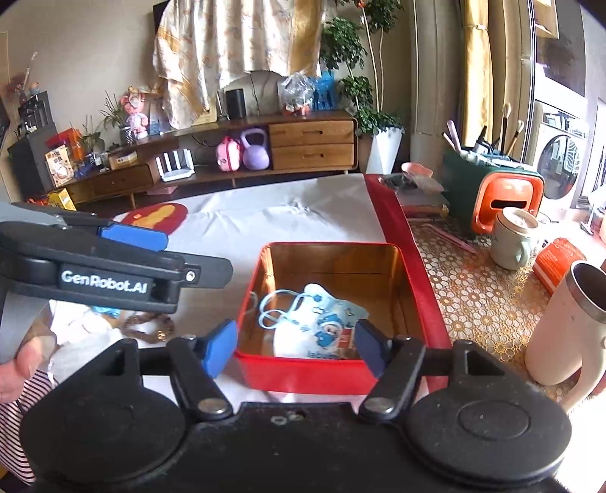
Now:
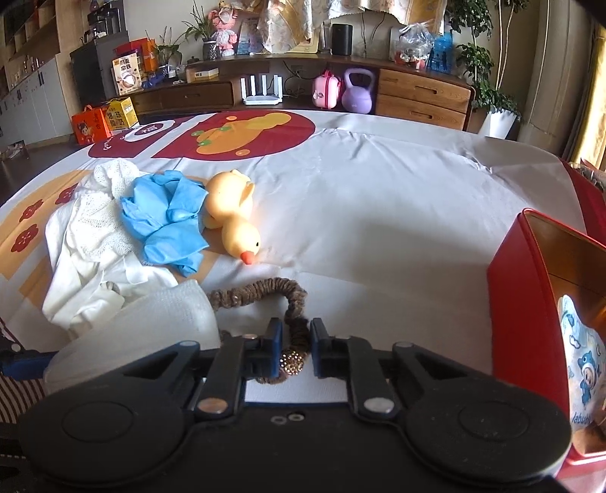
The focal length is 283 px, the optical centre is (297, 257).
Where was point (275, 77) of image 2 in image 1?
[185, 151]
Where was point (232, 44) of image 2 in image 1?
[144, 126]
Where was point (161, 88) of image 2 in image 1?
[90, 177]
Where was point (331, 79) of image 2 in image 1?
[231, 143]
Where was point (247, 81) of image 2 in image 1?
[162, 160]
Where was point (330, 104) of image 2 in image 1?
[234, 167]
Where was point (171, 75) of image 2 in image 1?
[97, 162]
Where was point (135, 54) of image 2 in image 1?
[63, 146]
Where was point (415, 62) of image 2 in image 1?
[299, 109]
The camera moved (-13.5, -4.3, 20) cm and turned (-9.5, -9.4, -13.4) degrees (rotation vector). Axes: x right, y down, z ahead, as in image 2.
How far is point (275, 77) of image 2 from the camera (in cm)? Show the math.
Same point in image 1: (185, 151)
Lens distortion: too large to triangulate
Depth ≈ 143.7 cm
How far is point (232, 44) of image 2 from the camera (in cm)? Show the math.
Same point in image 1: (144, 126)
Lens distortion: too large to triangulate
Depth ≈ 141.2 cm
